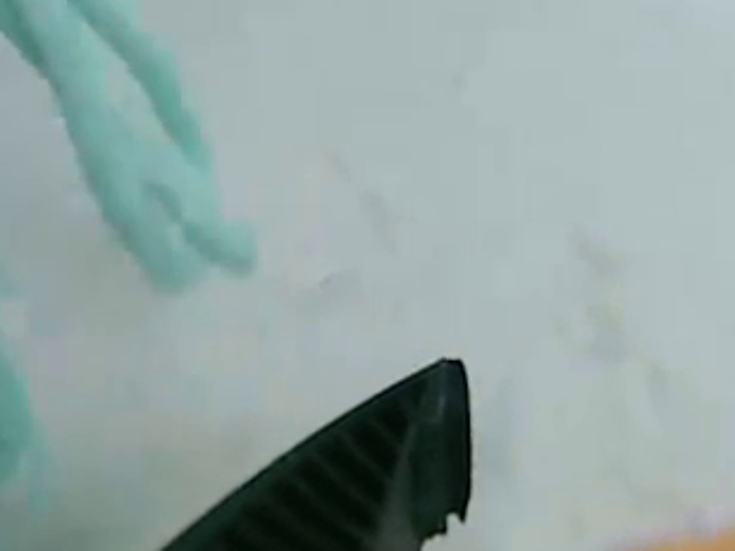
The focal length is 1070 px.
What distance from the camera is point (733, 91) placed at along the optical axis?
288mm

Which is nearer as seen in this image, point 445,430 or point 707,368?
point 445,430

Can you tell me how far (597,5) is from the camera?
0.310 meters

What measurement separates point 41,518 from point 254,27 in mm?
147

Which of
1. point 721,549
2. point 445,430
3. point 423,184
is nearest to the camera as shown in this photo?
point 445,430

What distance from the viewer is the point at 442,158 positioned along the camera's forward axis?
285 mm

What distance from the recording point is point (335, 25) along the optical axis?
31.5 cm

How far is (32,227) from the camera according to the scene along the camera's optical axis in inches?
11.26

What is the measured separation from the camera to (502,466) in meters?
0.237

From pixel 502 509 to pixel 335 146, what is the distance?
0.361 feet

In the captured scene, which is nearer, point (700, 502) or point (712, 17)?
point (700, 502)

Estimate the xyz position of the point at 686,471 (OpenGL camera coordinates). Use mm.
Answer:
(70, -44, -231)

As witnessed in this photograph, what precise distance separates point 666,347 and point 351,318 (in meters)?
0.076

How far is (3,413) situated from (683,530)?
152 millimetres

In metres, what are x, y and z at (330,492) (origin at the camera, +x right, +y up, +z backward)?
(-0.003, -0.021, -0.108)

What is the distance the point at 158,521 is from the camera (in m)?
0.240

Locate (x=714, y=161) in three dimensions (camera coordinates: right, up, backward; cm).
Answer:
(9.2, 3.1, -27.6)

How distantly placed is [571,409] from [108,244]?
122 millimetres

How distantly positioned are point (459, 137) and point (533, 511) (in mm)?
106

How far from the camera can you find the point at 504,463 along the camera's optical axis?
9.34 inches

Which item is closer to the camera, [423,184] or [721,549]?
[721,549]

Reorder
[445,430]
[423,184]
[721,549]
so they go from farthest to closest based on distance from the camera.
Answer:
[423,184]
[721,549]
[445,430]

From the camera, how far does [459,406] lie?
12.5cm
